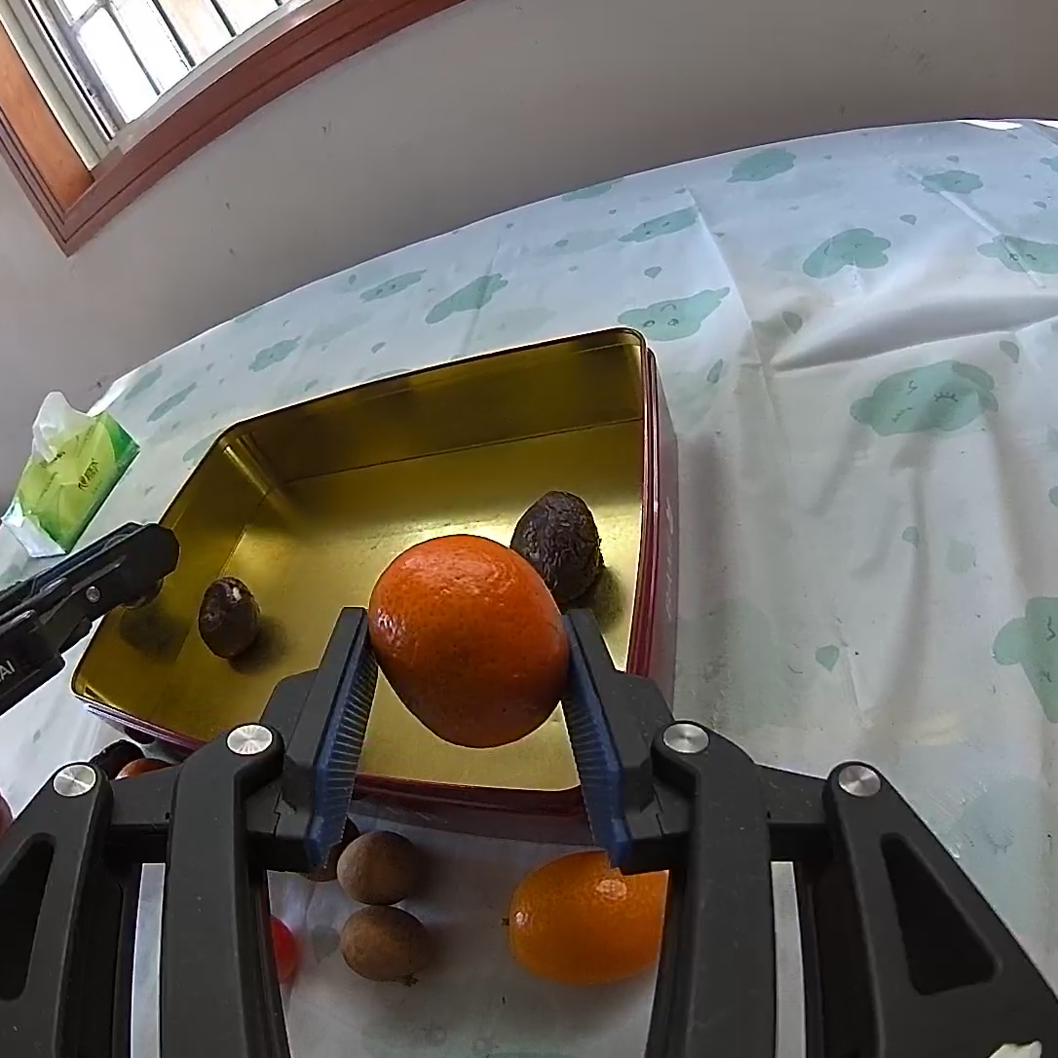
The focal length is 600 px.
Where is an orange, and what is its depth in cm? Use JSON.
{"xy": [466, 621], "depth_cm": 9.8}
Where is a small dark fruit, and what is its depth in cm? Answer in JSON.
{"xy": [557, 533], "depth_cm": 19.4}
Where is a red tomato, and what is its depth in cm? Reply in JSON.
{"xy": [286, 955], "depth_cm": 13.7}
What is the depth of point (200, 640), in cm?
27.5
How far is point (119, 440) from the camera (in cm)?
50.2
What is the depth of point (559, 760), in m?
0.17
